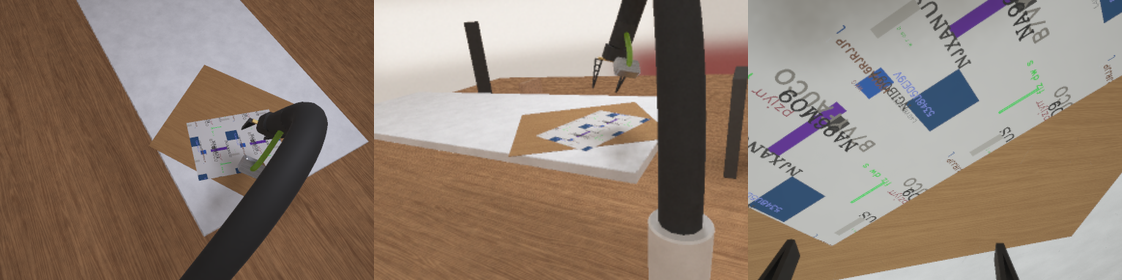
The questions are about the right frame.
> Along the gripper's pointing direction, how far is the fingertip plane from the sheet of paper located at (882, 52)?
4 inches along the approach axis.
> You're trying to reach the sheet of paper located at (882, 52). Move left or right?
The sheet of paper located at (882, 52)? left.
